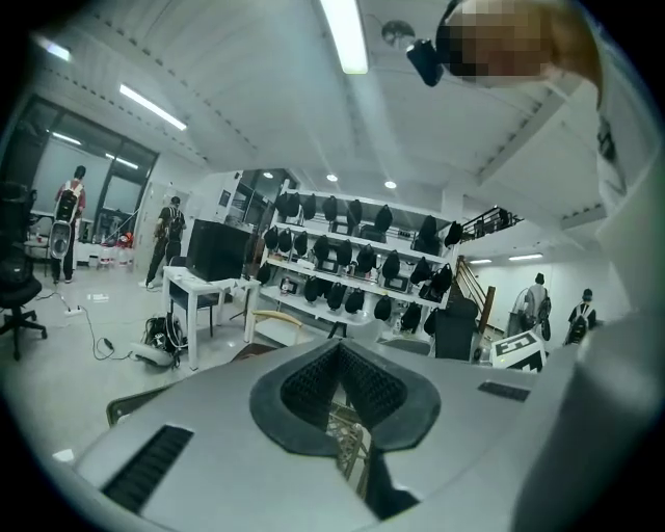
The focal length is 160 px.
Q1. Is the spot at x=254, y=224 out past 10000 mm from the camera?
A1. no

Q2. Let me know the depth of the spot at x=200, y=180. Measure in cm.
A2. roughly 281.9 cm

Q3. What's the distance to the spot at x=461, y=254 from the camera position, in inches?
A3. roughly 181.9 in

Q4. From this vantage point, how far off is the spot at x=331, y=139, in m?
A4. roughly 1.872 m

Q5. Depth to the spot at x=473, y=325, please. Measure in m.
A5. roughly 1.015 m

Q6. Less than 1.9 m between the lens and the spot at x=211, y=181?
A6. no

